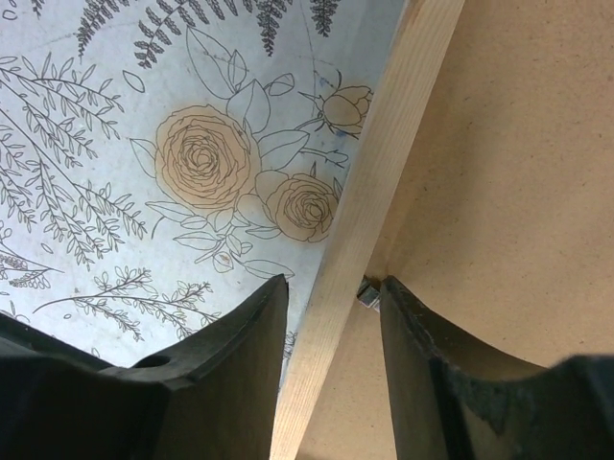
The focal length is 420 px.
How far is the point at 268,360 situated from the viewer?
0.106 m

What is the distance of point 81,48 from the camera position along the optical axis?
149mm

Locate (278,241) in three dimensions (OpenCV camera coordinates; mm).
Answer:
(-11, 4, 163)

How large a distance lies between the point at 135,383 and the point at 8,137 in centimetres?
16.5

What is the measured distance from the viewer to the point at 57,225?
0.580 feet

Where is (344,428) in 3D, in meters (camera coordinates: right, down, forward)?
(0.018, 0.093, 0.191)

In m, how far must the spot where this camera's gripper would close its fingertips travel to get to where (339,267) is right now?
0.007

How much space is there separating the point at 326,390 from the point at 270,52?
0.140 meters

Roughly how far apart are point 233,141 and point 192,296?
0.070 meters

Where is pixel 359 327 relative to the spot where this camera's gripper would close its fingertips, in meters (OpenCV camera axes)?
(0.012, 0.020, 0.020)

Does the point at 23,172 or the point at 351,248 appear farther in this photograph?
the point at 23,172

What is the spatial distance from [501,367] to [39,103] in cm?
17.4

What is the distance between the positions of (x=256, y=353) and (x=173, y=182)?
0.301ft

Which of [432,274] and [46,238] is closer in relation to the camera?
[432,274]

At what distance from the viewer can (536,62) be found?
122 mm

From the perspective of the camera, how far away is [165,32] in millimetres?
142

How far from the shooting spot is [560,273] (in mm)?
146

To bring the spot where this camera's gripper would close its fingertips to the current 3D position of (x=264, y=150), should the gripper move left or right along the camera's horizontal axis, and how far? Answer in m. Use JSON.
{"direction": "left", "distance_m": 0.024}

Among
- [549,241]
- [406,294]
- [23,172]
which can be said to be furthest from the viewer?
[23,172]

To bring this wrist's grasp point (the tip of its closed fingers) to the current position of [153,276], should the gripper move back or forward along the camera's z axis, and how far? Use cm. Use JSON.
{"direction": "forward", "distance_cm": 3.0}

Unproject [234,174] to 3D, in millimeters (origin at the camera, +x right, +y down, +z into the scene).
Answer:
(-26, -20, 156)

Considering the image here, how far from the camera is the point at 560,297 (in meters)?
0.149

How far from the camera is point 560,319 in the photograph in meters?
0.153

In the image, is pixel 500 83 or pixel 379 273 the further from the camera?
pixel 379 273

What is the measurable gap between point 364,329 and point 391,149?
77 millimetres

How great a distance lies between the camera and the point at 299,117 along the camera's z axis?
0.474ft

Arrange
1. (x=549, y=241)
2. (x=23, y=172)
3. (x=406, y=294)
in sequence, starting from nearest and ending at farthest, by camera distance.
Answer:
(x=406, y=294)
(x=549, y=241)
(x=23, y=172)
